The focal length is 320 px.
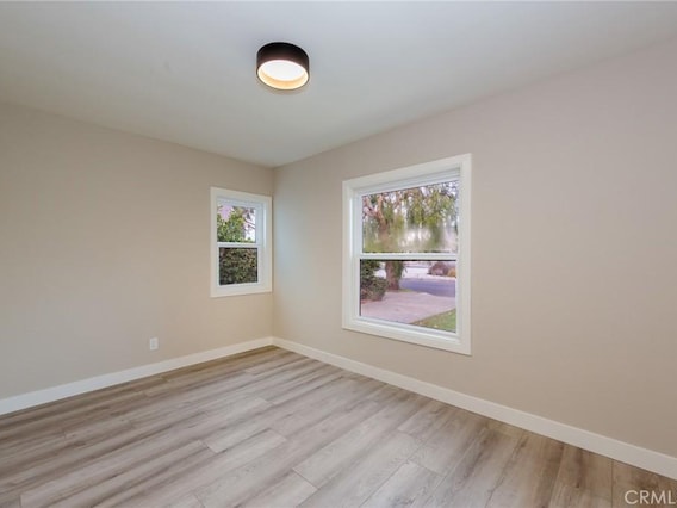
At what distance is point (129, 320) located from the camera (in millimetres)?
3122

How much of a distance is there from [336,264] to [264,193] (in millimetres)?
1534

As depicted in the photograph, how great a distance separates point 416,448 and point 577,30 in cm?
266

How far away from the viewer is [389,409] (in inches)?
105

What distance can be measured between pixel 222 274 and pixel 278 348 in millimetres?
1229

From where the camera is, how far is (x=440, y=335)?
2.94m

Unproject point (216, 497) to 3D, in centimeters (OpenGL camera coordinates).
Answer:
(-65, -128, -165)

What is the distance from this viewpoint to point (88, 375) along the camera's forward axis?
286cm

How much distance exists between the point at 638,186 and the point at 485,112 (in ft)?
3.63

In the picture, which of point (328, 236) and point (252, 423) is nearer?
point (252, 423)

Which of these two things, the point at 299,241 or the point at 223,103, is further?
the point at 299,241

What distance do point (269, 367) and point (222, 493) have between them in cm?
185

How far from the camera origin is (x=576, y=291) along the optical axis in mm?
2225

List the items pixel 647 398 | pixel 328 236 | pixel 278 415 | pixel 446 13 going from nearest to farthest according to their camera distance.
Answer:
pixel 446 13 → pixel 647 398 → pixel 278 415 → pixel 328 236

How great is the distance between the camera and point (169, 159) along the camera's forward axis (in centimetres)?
342

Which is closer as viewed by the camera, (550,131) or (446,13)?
(446,13)

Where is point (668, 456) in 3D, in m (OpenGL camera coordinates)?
(1.88, -1.16, -1.94)

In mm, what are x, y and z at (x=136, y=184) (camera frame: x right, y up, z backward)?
(-2072, 711, -3170)

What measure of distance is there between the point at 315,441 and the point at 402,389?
3.80 ft

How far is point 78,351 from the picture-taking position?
2.80 metres

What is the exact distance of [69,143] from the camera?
276 centimetres

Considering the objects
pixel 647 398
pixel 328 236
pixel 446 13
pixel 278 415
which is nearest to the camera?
pixel 446 13

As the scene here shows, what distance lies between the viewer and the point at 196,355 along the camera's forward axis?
11.9 ft
